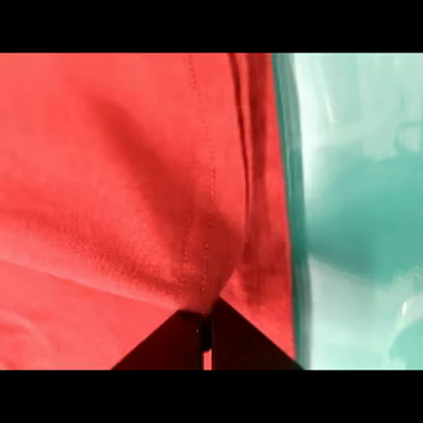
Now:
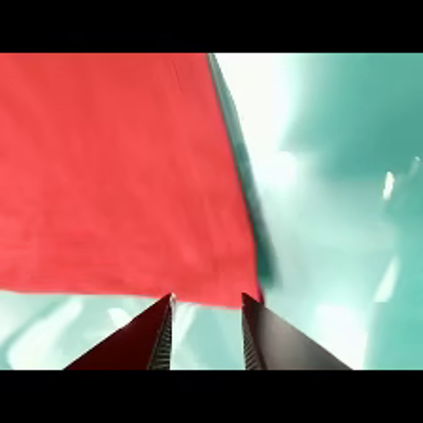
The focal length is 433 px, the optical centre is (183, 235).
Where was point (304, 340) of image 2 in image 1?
on the gripper
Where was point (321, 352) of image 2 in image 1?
on the gripper
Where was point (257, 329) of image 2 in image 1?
on the gripper
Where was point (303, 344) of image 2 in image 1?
on the gripper
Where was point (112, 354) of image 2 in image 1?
on the gripper
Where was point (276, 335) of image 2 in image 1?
on the gripper
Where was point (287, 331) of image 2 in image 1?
on the gripper
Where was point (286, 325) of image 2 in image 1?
on the gripper
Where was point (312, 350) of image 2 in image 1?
on the gripper
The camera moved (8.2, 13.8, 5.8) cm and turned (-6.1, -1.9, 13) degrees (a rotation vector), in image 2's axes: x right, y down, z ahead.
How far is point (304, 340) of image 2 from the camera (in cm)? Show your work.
Match in image 1: it moves with the camera, so can't triangulate
Depth by eye ≈ 12.2 cm
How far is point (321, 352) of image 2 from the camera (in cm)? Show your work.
Match in image 1: it moves with the camera, so can't triangulate
Depth by eye ≈ 11.4 cm
